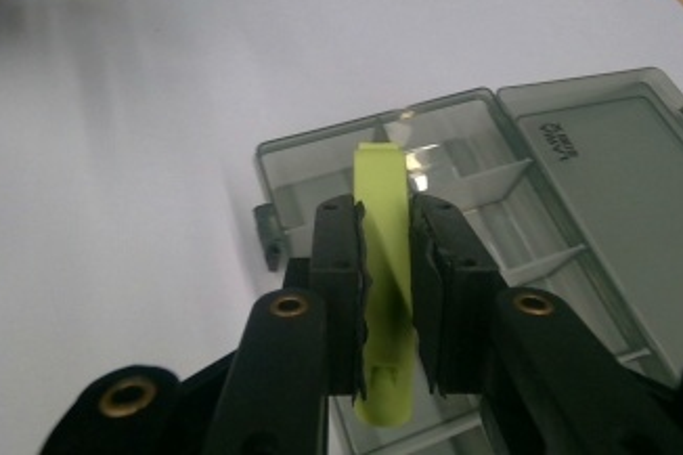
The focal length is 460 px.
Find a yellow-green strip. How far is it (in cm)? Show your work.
Pixel: (382, 212)
Endpoints: (383, 143), (386, 426)
Size in pixels = sqrt((386 - 383)^2 + (426 - 143)^2) = 283 px
Actual size ≈ 5.6 cm
Depth = focal length * actual size / size in pixels = 460 * 5.6 / 283 = 9.1 cm
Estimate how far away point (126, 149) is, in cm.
26.7
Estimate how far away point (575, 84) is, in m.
0.277
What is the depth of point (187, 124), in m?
0.277
